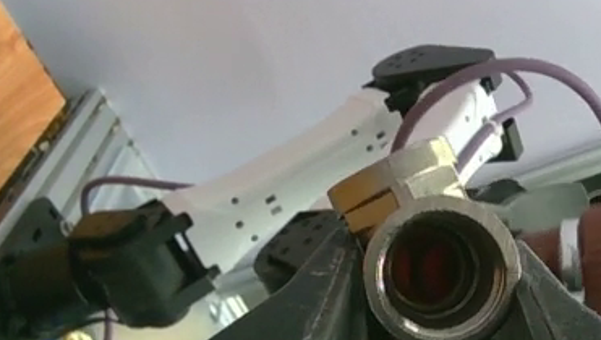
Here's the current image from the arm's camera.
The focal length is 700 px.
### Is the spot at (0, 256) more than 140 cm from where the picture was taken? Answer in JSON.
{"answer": false}

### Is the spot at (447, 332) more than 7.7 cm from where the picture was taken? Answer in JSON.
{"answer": true}

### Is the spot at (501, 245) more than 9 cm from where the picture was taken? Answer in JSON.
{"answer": true}

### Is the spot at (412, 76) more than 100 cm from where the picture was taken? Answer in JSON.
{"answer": false}

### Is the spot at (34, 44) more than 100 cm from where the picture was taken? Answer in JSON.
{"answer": false}

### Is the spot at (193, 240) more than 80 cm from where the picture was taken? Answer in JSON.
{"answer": false}

